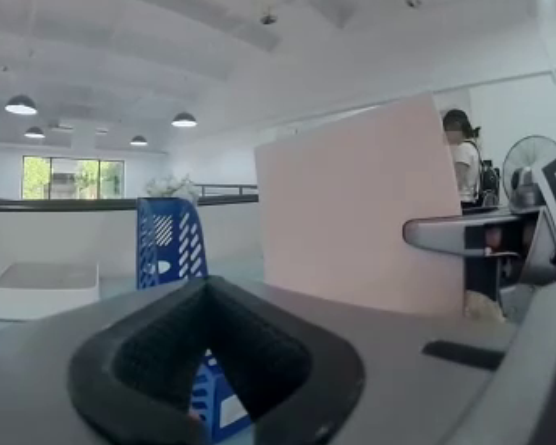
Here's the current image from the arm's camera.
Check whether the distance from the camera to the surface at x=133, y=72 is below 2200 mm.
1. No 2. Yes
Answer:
1. No
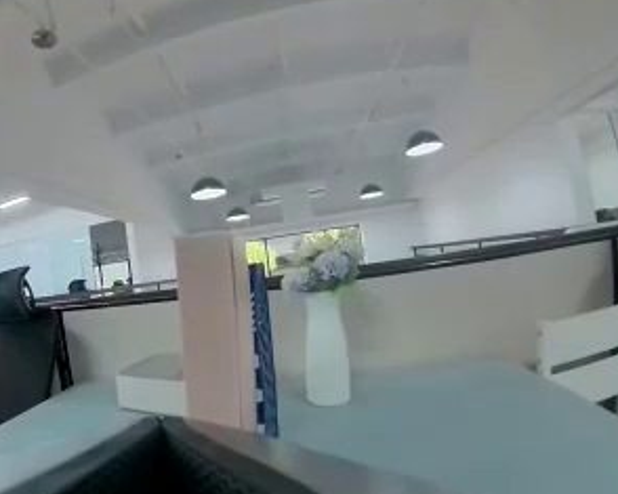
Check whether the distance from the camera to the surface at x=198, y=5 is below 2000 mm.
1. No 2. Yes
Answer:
1. No
